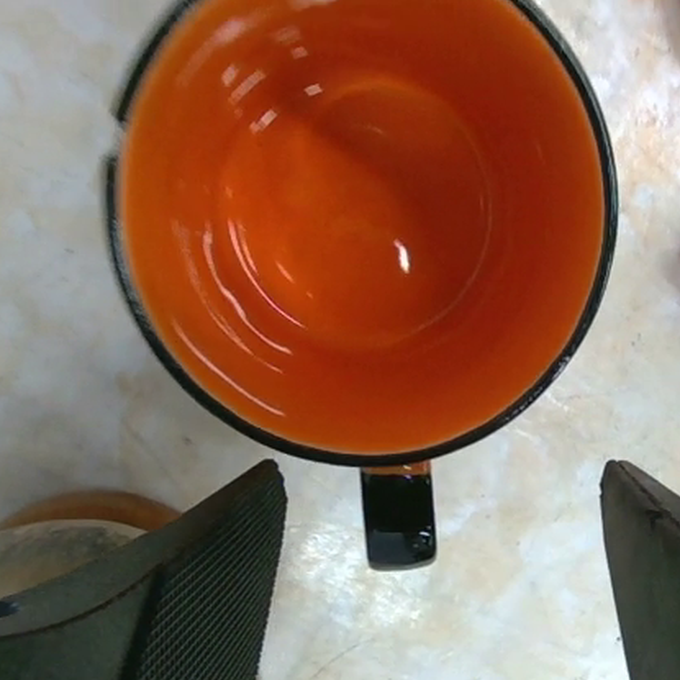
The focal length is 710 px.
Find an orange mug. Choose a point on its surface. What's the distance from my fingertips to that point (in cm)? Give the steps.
Where the fingertips would meet: at (442, 480), depth ≈ 14.9 cm
Orange mug: at (361, 192), depth ≈ 18.6 cm
Ahead = object depth - fingertip depth = 18.6 - 14.9 = 3.7 cm
Right of the fingertips ≈ -2.1 cm
Down from the fingertips ≈ -7.1 cm
Straight-line distance = sqrt(ahead^2 + right^2 + down^2) = sqrt(3.7^2 + (-2.1)^2 + (-7.1)^2) = 8.3 cm
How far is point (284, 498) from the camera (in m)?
0.149
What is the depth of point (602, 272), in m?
0.128
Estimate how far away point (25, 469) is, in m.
0.215
